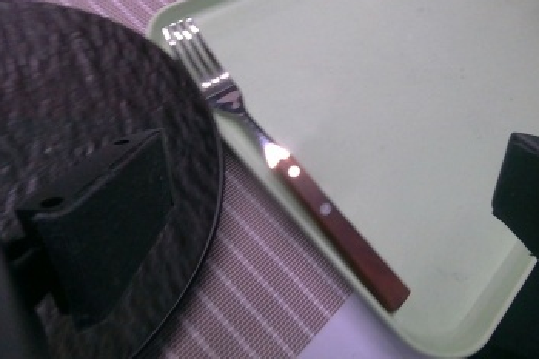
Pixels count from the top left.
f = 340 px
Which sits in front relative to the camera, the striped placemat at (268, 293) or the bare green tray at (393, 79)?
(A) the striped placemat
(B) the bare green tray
A
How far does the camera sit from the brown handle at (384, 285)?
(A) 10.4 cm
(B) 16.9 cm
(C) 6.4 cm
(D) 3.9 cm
B
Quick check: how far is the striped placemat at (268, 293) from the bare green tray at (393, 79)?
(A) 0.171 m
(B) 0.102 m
A
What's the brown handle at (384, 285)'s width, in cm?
1.4 cm.
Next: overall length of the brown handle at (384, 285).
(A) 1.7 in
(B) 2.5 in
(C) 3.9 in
C
